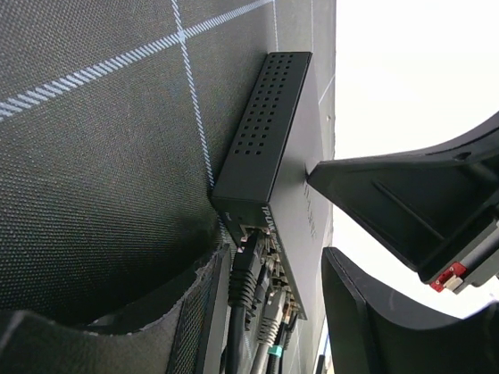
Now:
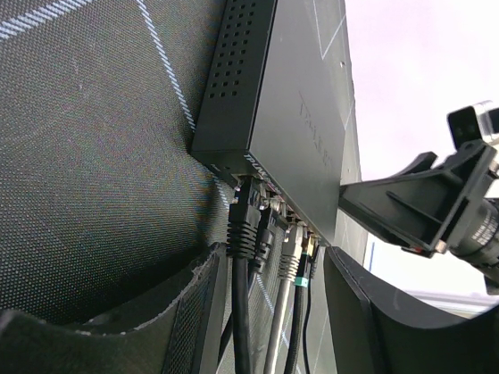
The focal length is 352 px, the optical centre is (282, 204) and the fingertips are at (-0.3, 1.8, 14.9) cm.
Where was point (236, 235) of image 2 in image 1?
[239, 282]
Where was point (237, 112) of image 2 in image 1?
[259, 169]
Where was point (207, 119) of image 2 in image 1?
[230, 171]
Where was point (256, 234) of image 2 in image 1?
[255, 286]
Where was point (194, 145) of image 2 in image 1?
[215, 191]
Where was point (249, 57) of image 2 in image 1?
[277, 117]
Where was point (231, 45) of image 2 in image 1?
[261, 107]
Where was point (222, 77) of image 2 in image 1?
[248, 137]
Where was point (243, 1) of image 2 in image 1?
[275, 70]
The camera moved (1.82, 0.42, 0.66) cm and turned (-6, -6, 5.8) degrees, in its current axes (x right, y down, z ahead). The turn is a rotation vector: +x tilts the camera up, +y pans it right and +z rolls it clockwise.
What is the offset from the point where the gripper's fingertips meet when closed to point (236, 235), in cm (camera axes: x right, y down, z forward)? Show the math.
Match in image 1: (239, 282)
Lens distortion: small
Without the rotation = (239, 282) rotated by (6, 6, -5.8) degrees = (283, 246)
Disparity in x = 283 - 236 = 47 px
Pixels from centre = 283 - 282 = 1 px
Depth = (focal length * move right - pixels from centre * move ahead) / disparity = (352 * 1.82 - 1 * 0.66) / 47 = (640.64 - 0.66) / 47 = 639.98 / 47 = 13.6 cm
Right of the camera = (x - centre x) * depth / focal length = (236 - 282) * 13.6 / 352 = -1.8 cm
Down from the camera = (y - centre y) * depth / focal length = (235 - 204) * 13.6 / 352 = 1.2 cm
From the fingertips = (right, down, depth) - fingertips = (-1.8, 1.2, 13.6) - (-0.3, 1.8, 14.9) = (-1.5, -0.6, -1.3) cm
Between the fingers? maybe
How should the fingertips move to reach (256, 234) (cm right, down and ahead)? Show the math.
Match in image 1: (255, 286)
Lens distortion: small
Without the rotation = (255, 286) rotated by (6, 6, -5.8) degrees = (298, 248)
Disparity in x = 298 - 256 = 42 px
Pixels from centre = 298 - 282 = 16 px
Depth = (focal length * move right - pixels from centre * move ahead) / disparity = (352 * 1.82 - 16 * 0.66) / 42 = (640.64 - 10.56) / 42 = 630.08 / 42 = 15.0 cm
Right of the camera = (x - centre x) * depth / focal length = (256 - 282) * 15.0 / 352 = -1.1 cm
Down from the camera = (y - centre y) * depth / focal length = (234 - 204) * 15.0 / 352 = 1.3 cm
From the fingertips = (right, down, depth) - fingertips = (-1.1, 1.3, 15.0) - (-0.3, 1.8, 14.9) = (-0.8, -0.5, 0.1) cm
Between the fingers? yes
